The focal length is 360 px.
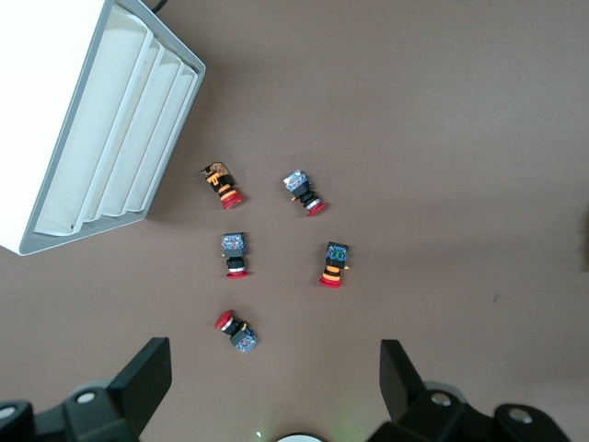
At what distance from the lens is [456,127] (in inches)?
23.60

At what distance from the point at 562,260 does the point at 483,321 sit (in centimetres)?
17.5

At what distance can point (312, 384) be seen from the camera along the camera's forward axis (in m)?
0.684

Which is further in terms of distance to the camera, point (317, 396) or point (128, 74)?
point (317, 396)

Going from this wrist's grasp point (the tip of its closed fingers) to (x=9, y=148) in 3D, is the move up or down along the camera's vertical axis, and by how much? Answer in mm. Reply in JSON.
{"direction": "up", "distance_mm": 136}

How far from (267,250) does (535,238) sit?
47.5 cm

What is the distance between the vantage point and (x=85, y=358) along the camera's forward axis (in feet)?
2.265

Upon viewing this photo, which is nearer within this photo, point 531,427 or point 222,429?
point 531,427

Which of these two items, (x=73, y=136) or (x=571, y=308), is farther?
(x=571, y=308)

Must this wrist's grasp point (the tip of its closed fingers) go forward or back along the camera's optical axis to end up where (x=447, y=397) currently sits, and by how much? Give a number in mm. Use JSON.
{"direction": "back", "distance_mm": 59}

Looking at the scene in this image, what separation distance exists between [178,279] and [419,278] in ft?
1.447

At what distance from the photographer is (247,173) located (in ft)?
2.044

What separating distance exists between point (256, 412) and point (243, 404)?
29 millimetres

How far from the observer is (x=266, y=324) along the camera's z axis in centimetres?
66.7

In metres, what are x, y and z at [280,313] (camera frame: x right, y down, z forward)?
(-0.032, 0.164, 0.662)

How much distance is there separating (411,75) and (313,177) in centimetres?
23.3

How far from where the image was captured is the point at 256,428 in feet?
2.307

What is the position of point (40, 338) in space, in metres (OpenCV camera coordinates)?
(-0.498, 0.220, 0.686)

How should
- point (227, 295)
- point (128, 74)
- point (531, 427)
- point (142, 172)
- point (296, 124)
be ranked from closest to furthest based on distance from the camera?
point (531, 427) → point (128, 74) → point (142, 172) → point (296, 124) → point (227, 295)

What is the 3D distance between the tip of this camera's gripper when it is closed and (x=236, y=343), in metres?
0.512

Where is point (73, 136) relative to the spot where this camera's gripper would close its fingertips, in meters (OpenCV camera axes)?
(-0.220, -0.153, 0.199)

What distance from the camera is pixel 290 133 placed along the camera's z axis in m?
0.610

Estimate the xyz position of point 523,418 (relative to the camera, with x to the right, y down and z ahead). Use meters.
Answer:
(0.060, 0.052, 0.094)

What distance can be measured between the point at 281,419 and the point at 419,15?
0.769 m

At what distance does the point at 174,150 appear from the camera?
24.44 inches

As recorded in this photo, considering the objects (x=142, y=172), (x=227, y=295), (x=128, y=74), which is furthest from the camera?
(x=227, y=295)

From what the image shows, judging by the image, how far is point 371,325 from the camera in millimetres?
660
